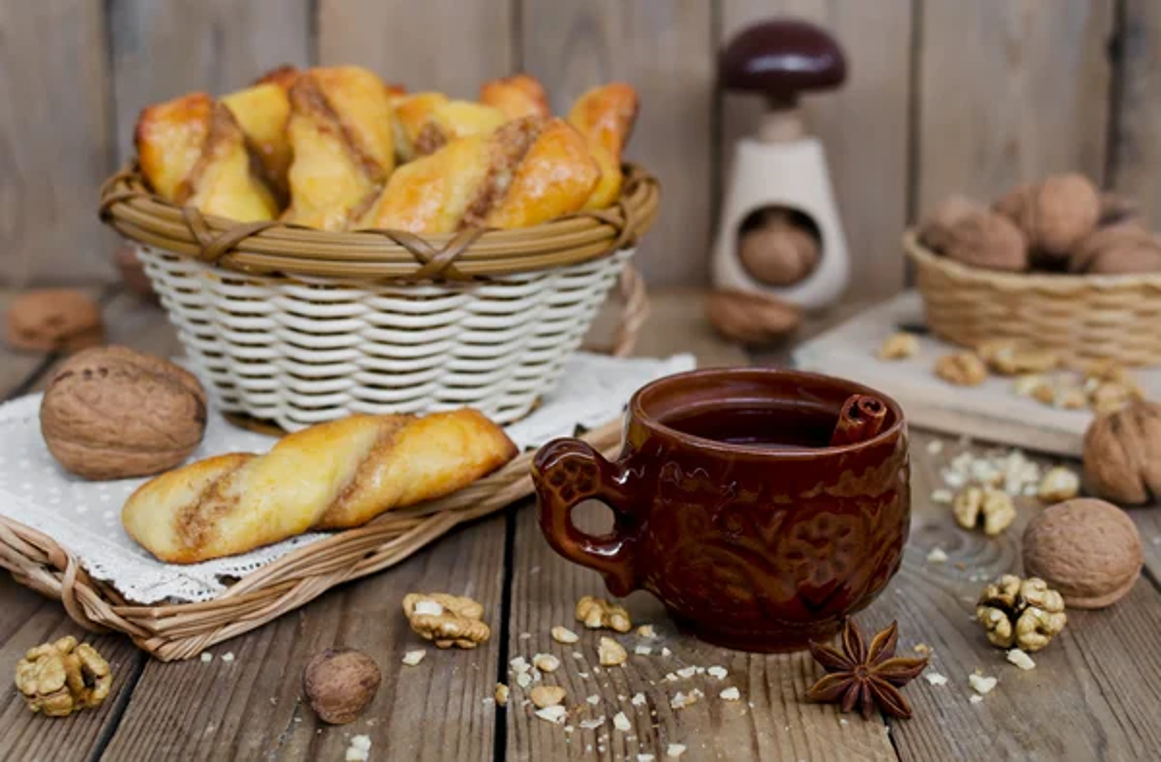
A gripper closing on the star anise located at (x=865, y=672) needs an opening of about 3 cm.
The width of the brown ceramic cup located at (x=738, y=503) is 10 cm.
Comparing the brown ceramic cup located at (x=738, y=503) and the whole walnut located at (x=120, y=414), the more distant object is the whole walnut.
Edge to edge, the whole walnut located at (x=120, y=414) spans 4 cm.
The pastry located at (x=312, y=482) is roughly 3 cm across.
